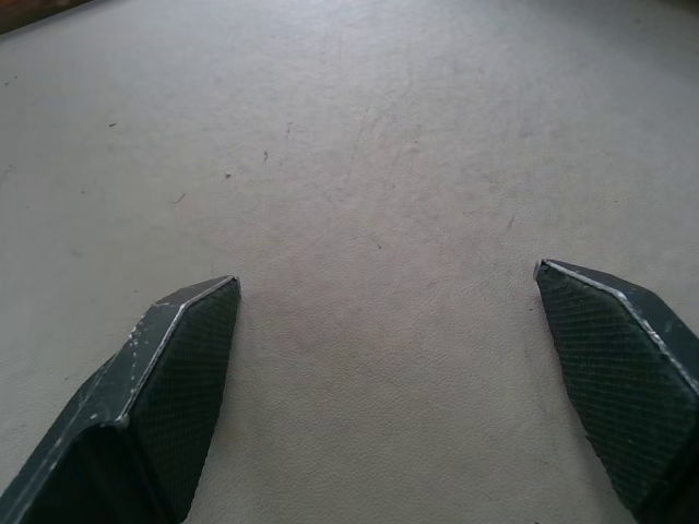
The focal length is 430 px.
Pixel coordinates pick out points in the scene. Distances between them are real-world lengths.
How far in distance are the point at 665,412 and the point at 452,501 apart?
0.041 m

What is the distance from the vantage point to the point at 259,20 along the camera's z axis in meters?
0.160

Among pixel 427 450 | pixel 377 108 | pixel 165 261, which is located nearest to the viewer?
pixel 427 450

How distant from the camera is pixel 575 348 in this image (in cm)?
8.5

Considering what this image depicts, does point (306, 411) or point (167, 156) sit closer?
point (306, 411)

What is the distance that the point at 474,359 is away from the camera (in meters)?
0.095

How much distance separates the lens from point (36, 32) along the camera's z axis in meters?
0.159

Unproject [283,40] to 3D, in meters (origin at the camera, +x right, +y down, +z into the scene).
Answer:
(-0.024, -0.079, 0.152)

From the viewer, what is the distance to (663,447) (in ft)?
0.200

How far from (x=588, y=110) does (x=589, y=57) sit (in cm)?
3.0

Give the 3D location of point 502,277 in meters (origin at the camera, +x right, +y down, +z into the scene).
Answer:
(0.038, 0.003, 0.106)

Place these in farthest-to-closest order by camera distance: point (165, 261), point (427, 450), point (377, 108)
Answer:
1. point (377, 108)
2. point (165, 261)
3. point (427, 450)

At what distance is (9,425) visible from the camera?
8.9 cm

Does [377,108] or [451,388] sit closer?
[451,388]

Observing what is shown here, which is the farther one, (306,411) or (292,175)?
(292,175)

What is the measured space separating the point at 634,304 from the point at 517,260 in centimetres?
3.8

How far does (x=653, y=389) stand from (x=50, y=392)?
0.115 meters

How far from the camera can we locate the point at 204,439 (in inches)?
3.08

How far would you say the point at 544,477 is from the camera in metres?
0.085

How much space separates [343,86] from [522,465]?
11.8 centimetres

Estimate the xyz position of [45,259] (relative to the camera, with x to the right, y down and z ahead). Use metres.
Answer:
(-0.078, -0.001, 0.108)

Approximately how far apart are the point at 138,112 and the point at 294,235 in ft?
0.227

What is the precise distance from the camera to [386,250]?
0.110m
